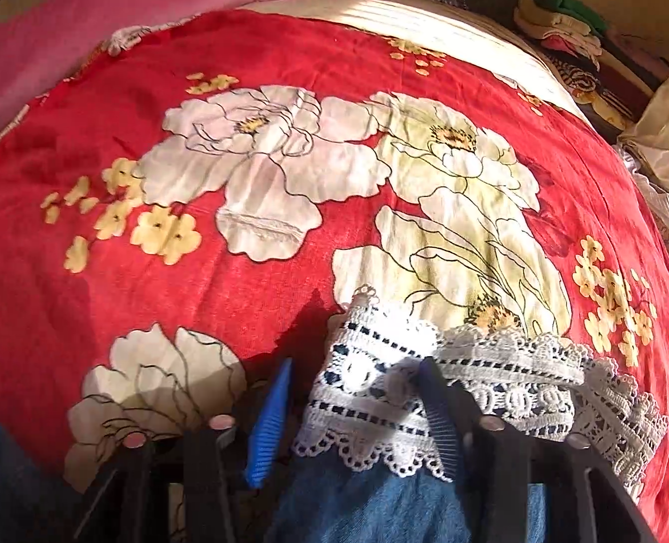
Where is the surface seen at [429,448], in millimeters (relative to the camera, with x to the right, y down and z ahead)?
(37, 70, 102)

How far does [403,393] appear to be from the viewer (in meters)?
0.11

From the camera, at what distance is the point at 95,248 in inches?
5.16

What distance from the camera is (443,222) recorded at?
0.543 feet

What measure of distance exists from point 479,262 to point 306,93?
179mm

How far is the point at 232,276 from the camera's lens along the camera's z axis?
134 millimetres

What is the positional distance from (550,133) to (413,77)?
187 mm

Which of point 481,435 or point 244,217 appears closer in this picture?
point 481,435

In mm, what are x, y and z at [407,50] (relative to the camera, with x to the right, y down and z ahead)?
(92, -306, 331)

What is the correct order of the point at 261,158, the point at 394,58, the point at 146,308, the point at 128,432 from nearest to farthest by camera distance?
the point at 128,432, the point at 146,308, the point at 261,158, the point at 394,58

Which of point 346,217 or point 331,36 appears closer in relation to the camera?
point 346,217

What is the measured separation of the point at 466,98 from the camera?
27.3 centimetres

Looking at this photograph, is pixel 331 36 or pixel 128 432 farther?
pixel 331 36

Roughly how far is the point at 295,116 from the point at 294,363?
0.17 m

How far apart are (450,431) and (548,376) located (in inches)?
2.62

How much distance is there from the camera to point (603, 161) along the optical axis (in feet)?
0.92

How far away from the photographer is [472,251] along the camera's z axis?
0.16 m

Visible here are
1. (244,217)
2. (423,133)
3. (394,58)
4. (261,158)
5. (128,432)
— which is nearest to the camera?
(128,432)

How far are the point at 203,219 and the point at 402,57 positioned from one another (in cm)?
33.0

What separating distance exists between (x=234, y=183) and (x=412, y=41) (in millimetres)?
424

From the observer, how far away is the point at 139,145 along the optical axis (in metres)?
0.17

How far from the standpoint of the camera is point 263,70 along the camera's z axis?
9.56 inches

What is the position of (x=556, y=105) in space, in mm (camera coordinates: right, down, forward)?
(356, -283, 351)
